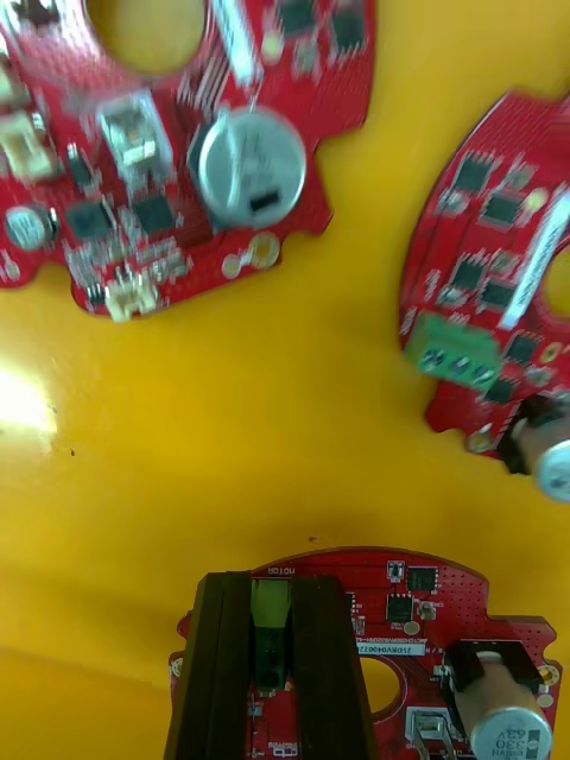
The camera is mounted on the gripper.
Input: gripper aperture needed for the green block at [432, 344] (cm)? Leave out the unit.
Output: 1.8
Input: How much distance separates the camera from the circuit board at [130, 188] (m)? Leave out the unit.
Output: 0.081
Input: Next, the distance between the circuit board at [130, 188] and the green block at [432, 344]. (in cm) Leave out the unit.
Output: 6.2
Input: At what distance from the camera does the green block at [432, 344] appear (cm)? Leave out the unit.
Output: 8.9
